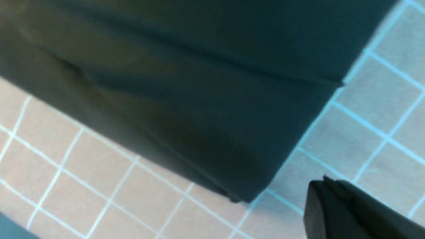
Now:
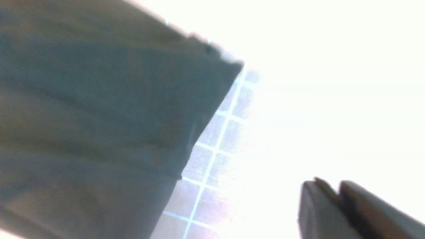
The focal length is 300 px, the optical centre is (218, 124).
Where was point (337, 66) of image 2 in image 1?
out of view
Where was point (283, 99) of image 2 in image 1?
out of view
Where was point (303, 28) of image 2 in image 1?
out of view
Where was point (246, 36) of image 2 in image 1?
out of view
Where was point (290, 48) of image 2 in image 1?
out of view
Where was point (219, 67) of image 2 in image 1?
out of view
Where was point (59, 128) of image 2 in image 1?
out of view
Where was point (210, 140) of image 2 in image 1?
out of view
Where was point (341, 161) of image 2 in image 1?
out of view
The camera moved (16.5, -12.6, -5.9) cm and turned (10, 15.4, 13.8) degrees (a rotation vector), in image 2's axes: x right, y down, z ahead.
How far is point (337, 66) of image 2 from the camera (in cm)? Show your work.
In image 1: out of view, so can't triangulate
Depth ≈ 34.2 cm
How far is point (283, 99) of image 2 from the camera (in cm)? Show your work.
In image 1: out of view, so can't triangulate
Depth ≈ 33.1 cm
